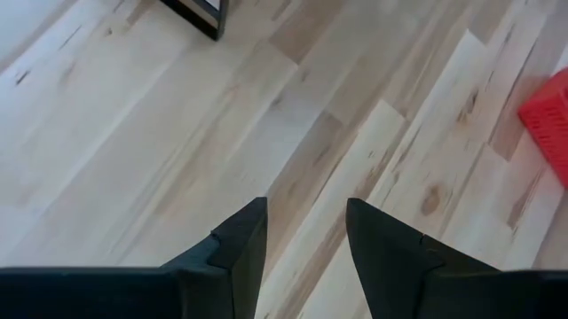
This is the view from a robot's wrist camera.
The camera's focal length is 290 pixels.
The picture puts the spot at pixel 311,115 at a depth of 0.282 m.
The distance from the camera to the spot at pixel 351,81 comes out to 0.296 m.
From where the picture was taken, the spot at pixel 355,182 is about 0.288 m away.
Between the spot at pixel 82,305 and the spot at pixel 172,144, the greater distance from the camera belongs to the spot at pixel 172,144.
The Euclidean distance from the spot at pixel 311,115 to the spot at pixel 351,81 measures 0.058 m.
